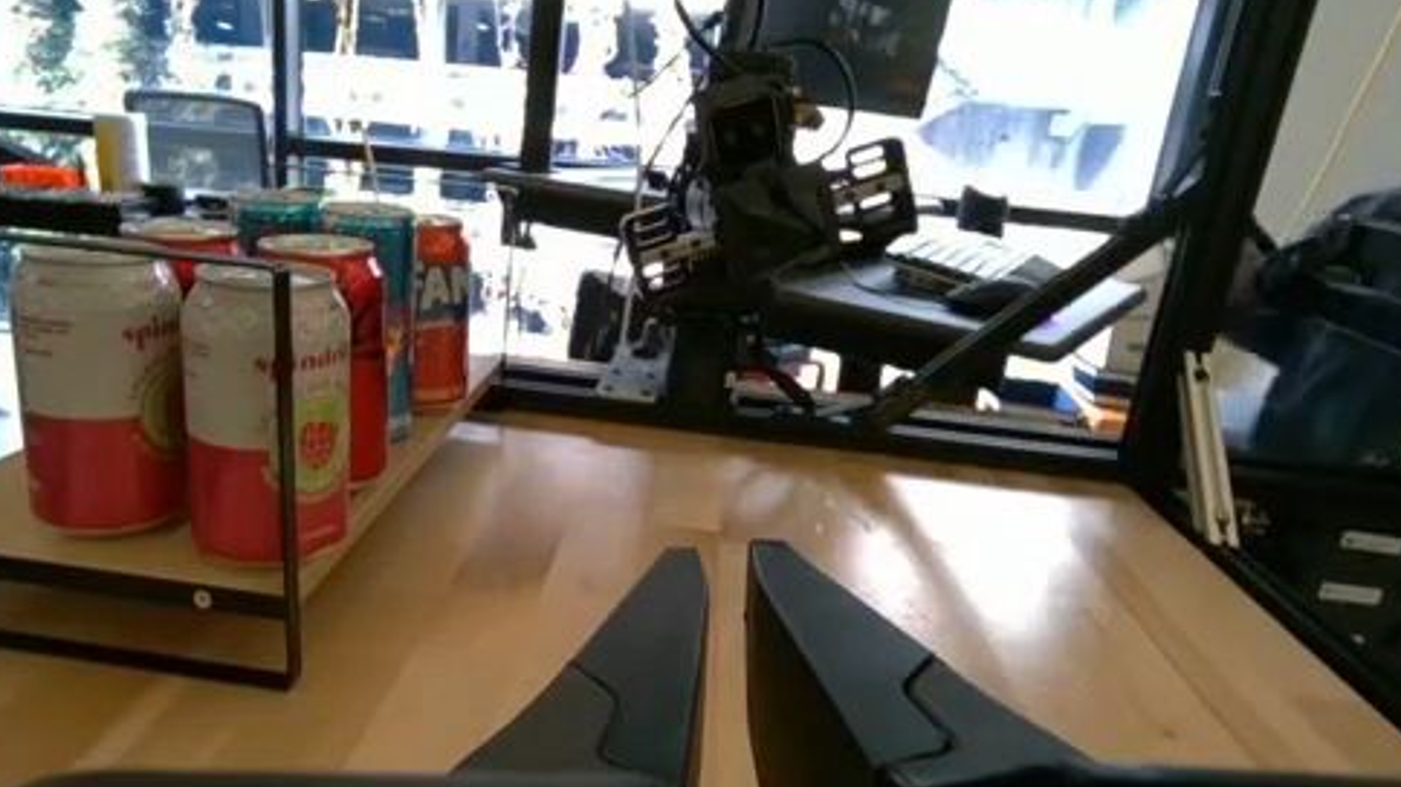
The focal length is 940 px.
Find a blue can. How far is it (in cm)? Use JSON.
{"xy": [270, 212], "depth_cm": 46.2}
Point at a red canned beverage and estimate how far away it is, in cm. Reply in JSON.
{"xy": [444, 256], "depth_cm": 57.6}
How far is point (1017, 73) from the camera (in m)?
3.347
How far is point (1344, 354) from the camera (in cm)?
77.1
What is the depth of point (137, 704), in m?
0.374
